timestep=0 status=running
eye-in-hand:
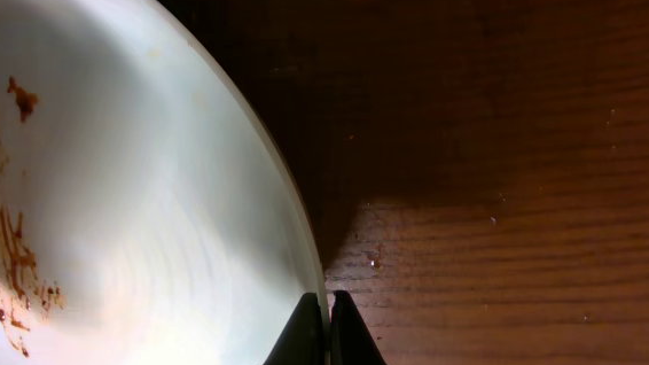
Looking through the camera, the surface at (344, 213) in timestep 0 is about 0.13 meters away.
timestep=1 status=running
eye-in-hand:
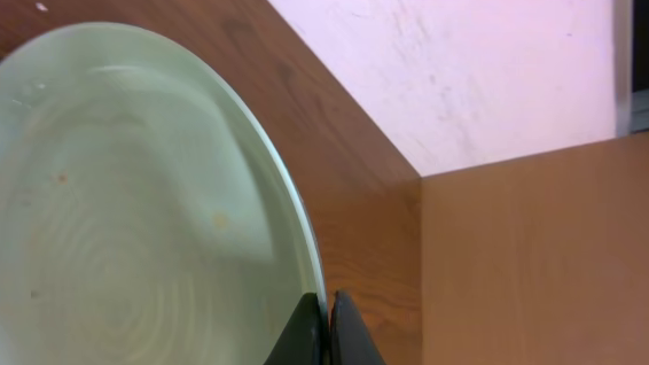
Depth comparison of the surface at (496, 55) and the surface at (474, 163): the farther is the surface at (474, 163).
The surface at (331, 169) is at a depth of 0.54 meters.
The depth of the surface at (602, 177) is 0.67 meters.
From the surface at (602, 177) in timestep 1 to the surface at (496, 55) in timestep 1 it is 0.33 meters.
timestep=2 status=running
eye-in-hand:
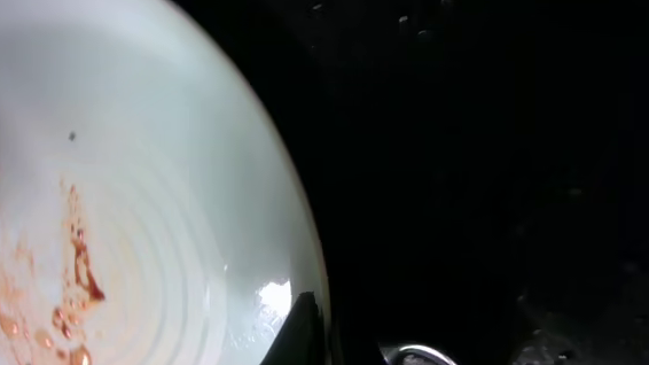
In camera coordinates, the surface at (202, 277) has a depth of 0.11 meters.
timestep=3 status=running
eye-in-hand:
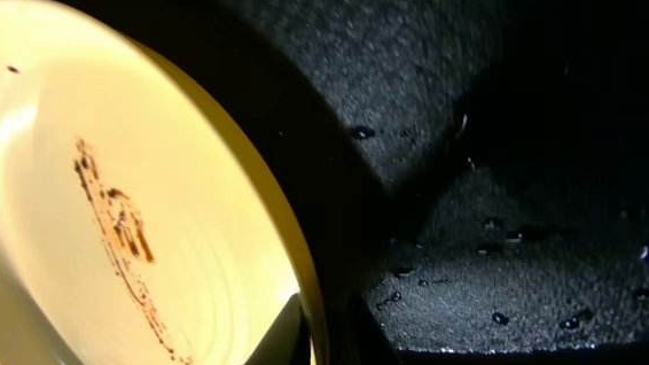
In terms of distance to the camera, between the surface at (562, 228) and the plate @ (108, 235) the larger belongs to the plate @ (108, 235).
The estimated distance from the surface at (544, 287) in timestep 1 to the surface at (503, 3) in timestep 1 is 0.46 meters.
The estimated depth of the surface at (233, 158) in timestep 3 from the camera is 0.09 meters.
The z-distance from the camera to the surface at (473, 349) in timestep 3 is 0.10 meters.
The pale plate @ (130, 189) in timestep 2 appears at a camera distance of 0.11 meters.
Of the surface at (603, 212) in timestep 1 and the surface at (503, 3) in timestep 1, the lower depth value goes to the surface at (503, 3) in timestep 1.
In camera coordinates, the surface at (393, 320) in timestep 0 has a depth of 0.14 meters.
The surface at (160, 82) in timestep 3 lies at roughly 0.10 meters from the camera.
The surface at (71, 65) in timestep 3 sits 0.11 meters from the camera.
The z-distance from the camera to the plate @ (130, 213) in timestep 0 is 0.12 meters.
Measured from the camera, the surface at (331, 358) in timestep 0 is 0.06 meters away.
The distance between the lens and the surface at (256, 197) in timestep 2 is 0.10 meters.
